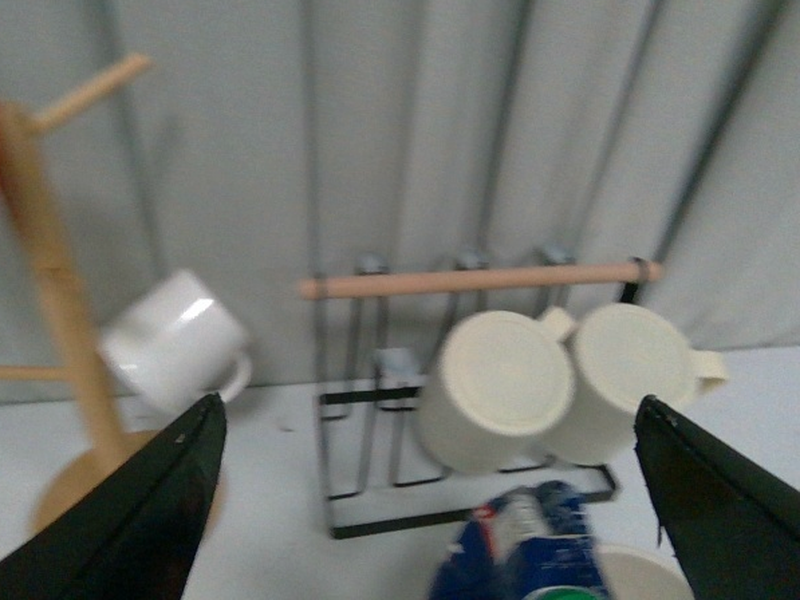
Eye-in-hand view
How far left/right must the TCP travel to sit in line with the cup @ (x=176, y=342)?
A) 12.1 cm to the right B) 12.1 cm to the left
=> B
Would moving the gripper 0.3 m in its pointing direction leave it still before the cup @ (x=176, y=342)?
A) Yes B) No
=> B
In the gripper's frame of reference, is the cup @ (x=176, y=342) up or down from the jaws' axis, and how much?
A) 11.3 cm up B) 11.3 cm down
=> B
